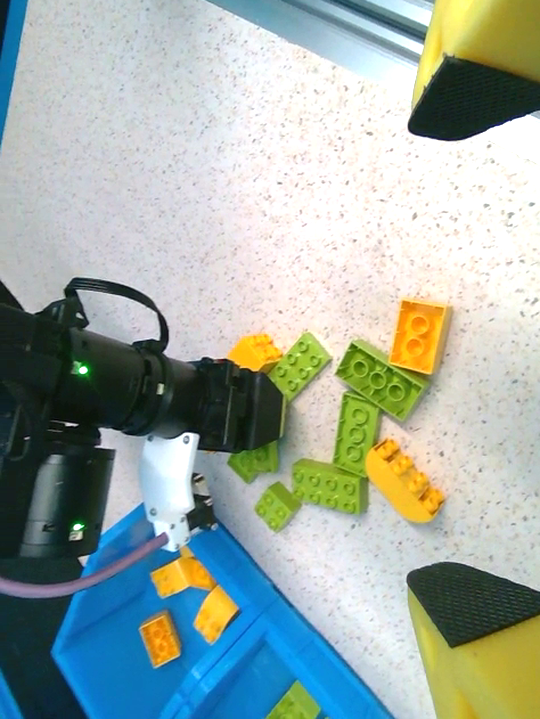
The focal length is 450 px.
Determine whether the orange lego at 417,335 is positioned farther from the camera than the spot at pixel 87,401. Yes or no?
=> yes
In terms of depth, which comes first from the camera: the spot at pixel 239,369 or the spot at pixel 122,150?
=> the spot at pixel 239,369
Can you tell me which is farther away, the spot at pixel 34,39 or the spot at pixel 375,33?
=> the spot at pixel 34,39
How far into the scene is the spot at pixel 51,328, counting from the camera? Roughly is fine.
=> 222mm
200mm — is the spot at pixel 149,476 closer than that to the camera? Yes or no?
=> no
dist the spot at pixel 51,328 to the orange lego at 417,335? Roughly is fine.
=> 231mm
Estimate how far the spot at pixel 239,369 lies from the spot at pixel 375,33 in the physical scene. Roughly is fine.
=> 265mm
